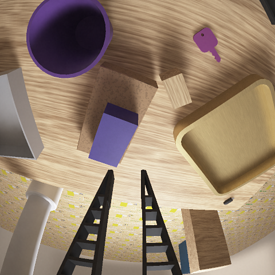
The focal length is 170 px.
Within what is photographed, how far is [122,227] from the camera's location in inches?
81.16

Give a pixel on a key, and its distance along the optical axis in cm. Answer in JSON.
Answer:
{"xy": [207, 41], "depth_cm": 16.7}

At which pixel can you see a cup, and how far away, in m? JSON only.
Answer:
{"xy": [68, 36], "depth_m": 0.150}

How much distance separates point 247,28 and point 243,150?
0.684 feet

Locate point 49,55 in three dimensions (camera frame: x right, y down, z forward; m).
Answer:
(-0.079, -0.073, 0.121)

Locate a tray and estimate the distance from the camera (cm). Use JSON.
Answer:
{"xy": [233, 135], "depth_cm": 24.7}

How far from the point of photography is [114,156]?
7.97 inches

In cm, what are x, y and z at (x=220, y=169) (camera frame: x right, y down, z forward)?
(16.3, 6.2, 29.3)

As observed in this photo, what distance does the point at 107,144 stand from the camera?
0.192m

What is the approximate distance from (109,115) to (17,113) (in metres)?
0.142

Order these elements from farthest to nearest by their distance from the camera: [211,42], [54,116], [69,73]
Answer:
[54,116]
[211,42]
[69,73]

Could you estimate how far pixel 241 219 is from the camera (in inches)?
82.50

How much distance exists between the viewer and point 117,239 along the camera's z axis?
237.8cm

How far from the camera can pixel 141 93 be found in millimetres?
183

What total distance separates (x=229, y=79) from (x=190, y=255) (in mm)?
1348

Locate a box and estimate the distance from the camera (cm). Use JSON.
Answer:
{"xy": [117, 93], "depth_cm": 18.4}

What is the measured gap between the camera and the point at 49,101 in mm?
219

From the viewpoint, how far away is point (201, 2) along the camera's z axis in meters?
0.141

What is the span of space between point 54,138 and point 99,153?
0.364ft

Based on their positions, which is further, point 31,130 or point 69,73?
point 31,130

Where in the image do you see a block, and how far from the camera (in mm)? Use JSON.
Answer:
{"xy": [113, 134], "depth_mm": 184}

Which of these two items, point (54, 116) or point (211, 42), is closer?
point (211, 42)
